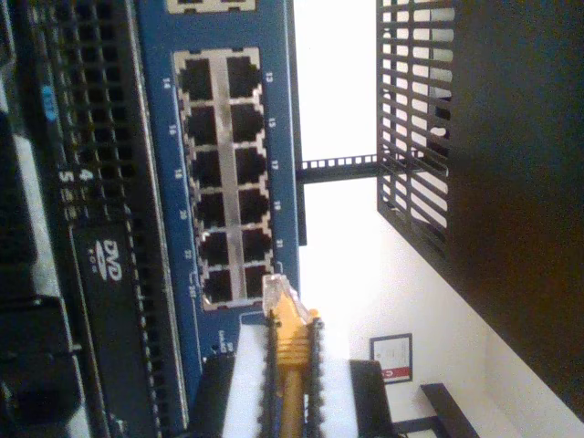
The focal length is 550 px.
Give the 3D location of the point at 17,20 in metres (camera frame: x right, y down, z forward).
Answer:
(-0.074, -0.052, 0.147)

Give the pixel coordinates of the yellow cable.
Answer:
[292, 350]

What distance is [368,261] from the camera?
10.013 ft

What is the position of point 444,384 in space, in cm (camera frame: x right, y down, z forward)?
(90.4, 103.7, 346.0)

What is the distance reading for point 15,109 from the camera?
0.151 meters

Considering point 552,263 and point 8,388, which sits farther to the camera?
point 552,263

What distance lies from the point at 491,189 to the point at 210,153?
0.245m

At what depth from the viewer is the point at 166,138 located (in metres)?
0.172

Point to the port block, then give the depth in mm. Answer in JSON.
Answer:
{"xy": [224, 178], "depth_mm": 180}

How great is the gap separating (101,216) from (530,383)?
10.847 ft

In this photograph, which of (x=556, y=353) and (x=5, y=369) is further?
(x=556, y=353)

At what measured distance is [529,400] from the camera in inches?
121.75

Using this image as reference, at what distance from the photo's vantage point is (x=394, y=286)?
313.8 cm

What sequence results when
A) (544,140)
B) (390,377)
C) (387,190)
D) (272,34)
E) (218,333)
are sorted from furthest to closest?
(390,377) → (387,190) → (544,140) → (218,333) → (272,34)

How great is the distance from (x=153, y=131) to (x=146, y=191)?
0.019 m

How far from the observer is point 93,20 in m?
0.151

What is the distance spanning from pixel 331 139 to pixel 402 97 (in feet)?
2.953

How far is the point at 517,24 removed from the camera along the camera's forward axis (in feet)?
1.043

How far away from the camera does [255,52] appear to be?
170 mm
